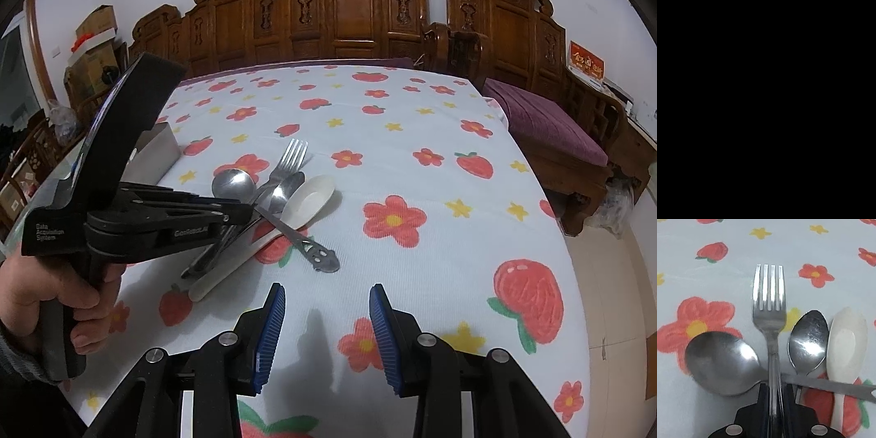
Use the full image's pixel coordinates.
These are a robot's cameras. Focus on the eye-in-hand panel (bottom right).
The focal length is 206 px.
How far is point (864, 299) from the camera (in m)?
0.19
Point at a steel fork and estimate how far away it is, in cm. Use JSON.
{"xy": [770, 302], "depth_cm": 16.9}
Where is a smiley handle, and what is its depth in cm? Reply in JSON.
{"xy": [723, 363], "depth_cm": 12.8}
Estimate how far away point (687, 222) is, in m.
0.23
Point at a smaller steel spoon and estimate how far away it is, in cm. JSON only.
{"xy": [808, 342], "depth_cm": 14.4}
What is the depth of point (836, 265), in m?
0.21
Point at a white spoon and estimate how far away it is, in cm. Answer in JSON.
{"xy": [847, 342], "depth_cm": 14.6}
